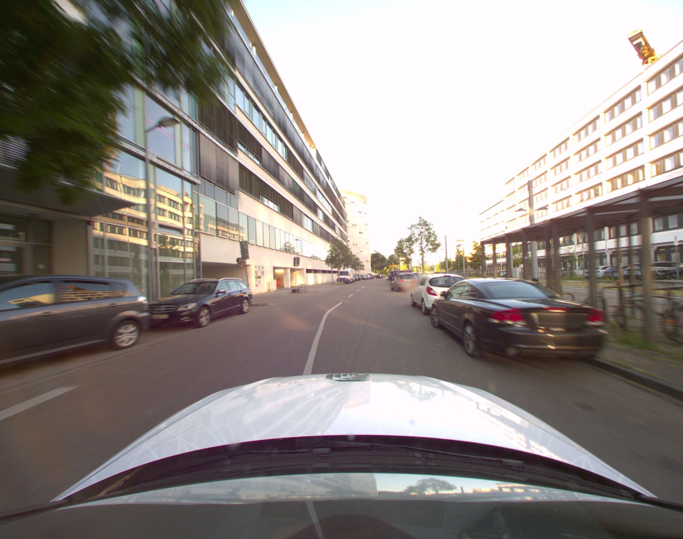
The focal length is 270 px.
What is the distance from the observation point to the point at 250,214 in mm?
21765

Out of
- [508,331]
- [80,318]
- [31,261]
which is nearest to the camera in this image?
[508,331]

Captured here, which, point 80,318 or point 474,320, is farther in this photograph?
point 80,318

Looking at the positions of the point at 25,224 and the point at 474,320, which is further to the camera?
the point at 25,224

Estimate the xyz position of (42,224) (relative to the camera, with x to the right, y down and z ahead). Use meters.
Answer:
(-11.03, -1.65, 10.06)

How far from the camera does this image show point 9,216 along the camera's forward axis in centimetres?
881

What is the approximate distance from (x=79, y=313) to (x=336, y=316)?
6.78 metres

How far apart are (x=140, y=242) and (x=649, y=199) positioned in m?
16.1

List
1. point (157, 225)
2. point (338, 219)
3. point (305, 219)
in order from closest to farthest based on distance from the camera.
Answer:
point (157, 225)
point (305, 219)
point (338, 219)

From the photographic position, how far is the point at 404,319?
8886 millimetres

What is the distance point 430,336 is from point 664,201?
18.5 feet

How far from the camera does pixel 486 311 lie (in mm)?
4320

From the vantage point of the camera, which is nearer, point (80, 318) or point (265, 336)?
point (80, 318)

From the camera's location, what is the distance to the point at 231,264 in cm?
1957

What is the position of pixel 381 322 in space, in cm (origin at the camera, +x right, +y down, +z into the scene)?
(127, 165, 839)

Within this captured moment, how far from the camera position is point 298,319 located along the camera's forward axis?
31.4ft

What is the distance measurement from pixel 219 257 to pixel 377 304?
10896mm

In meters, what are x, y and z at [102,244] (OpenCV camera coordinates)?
(-10.74, -1.09, 12.22)

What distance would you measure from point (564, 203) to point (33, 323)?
201 feet

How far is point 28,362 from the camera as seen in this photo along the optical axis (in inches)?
167

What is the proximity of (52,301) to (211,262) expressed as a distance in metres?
12.5

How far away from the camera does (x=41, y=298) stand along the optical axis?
212 inches

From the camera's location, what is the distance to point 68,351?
4.85 meters
